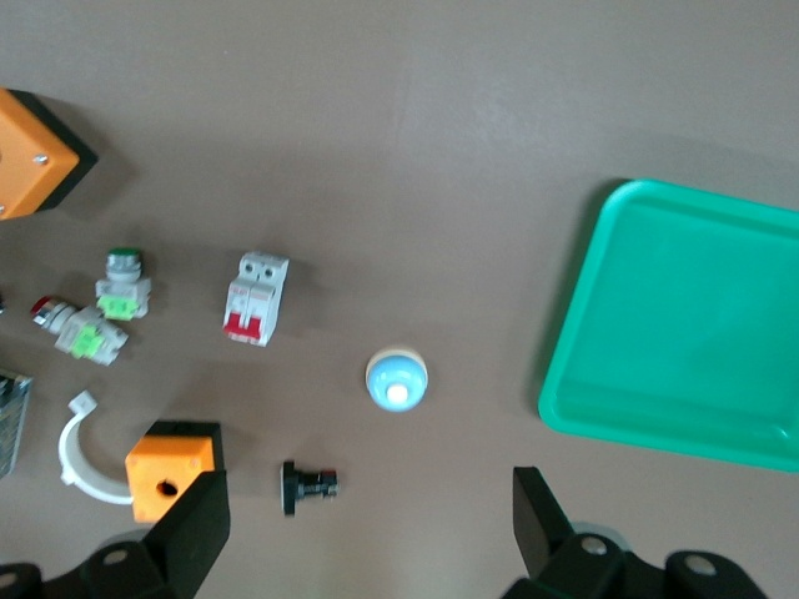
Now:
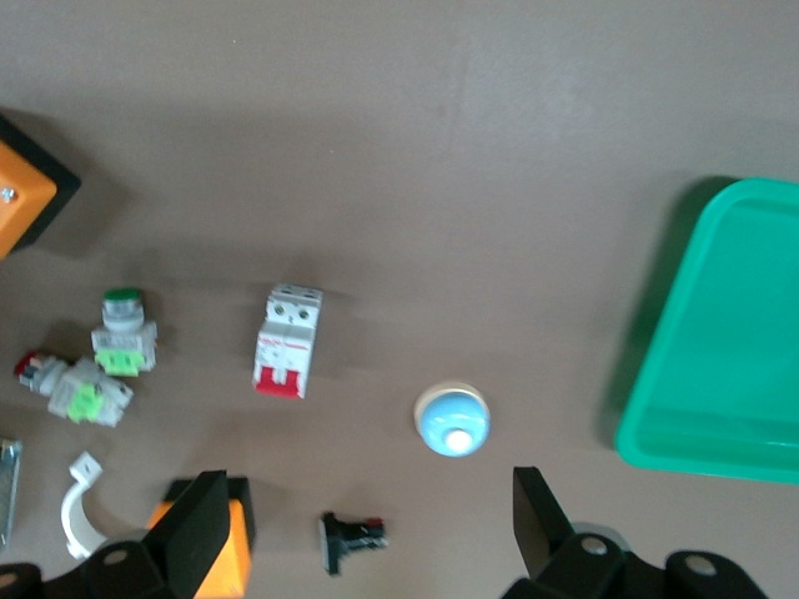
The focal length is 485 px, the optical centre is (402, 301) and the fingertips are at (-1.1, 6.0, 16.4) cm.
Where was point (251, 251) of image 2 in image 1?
[231, 222]
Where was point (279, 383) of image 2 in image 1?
[243, 327]
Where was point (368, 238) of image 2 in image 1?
[328, 217]
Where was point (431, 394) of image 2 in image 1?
[379, 356]
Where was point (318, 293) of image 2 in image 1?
[285, 260]
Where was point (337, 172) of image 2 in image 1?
[304, 161]
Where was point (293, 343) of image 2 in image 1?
[257, 294]
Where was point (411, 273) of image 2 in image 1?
[364, 249]
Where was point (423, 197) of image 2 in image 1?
[374, 185]
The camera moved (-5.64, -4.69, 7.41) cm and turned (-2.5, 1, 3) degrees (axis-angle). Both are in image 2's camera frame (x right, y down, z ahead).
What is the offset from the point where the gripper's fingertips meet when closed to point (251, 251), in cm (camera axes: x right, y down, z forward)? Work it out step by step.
Match in image 1: (231, 222)
Lens distortion: small
With the camera's turn undone = (231, 222) rotated by (2.5, -1, -3) degrees = (216, 209)
Parallax in y = 209 − 251 = -42 px
Pixels from centre = 209 − 301 = -92 px
Depth = (focal length × move down − pixels from centre × move ahead) ÷ parallax = (485 × (-4.69) − (-92) × 7.41) ÷ (-42) = (-2274.65 − (-681.72)) ÷ (-42) = -1592.93 ÷ (-42) = 37.9 cm
Right of the camera = (x − centre x) × depth ÷ focal length = (251 − 402) × 37.9 ÷ 485 = -11.8 cm
Down from the camera = (y − centre y) × depth ÷ focal length = (251 − 301) × 37.9 ÷ 485 = -3.9 cm
From the fingertips = (right, down, depth) − fingertips = (-11.8, -3.9, 37.9) − (-1.1, 6.0, 16.4) = (-10.7, -9.9, 21.5) cm
Would the fingertips close on that exact spot? no
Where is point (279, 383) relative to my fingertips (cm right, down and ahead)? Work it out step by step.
Match in image 1: (243, 327)
Lens distortion: small
With the camera's turn undone = (243, 327) rotated by (2.5, -1, -3) degrees = (235, 314)
Parallax in y = 314 − 383 = -69 px
Pixels from centre = 314 − 301 = 13 px
Depth = (focal length × move down − pixels from centre × move ahead) ÷ parallax = (485 × (-4.69) − 13 × 7.41) ÷ (-69) = (-2274.65 − 96.33) ÷ (-69) = -2370.98 ÷ (-69) = 34.4 cm
Right of the camera = (x − centre x) × depth ÷ focal length = (279 − 402) × 34.4 ÷ 485 = -8.7 cm
Down from the camera = (y − centre y) × depth ÷ focal length = (383 − 301) × 34.4 ÷ 485 = 5.8 cm
From the fingertips = (right, down, depth) − fingertips = (-8.7, 5.8, 34.4) − (-1.1, 6.0, 16.4) = (-7.6, -0.2, 18.0) cm
Would the fingertips close on that exact spot? no
